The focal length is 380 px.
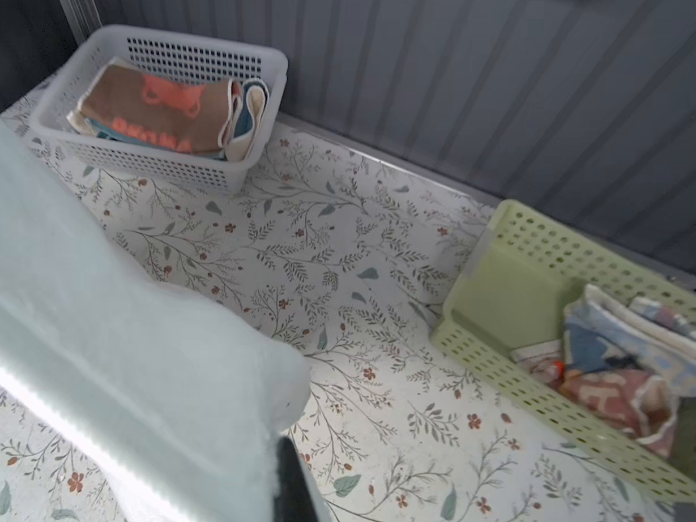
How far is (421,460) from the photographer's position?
466 millimetres

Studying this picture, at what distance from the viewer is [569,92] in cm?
54.7

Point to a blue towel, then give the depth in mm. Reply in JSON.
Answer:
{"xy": [249, 114], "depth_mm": 579}

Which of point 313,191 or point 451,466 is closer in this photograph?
point 451,466

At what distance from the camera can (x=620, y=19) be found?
0.473 m

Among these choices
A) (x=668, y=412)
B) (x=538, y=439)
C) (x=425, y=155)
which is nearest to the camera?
(x=668, y=412)

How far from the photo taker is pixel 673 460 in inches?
20.35

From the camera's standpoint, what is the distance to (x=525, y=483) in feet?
1.573

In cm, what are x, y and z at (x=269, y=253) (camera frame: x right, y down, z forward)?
(-12.0, -1.1, 55.5)

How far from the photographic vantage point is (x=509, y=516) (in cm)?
46.0

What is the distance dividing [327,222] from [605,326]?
1.202 ft

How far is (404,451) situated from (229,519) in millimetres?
442

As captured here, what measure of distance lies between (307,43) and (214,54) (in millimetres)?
162

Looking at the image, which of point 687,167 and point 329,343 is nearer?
point 329,343

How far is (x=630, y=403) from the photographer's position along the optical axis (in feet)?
1.565

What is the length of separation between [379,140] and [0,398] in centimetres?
66.8

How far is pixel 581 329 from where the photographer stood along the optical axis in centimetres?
54.9

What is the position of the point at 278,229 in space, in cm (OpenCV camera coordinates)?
(-11.1, -4.7, 57.8)

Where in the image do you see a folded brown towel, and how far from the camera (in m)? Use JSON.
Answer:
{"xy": [159, 110], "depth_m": 0.587}
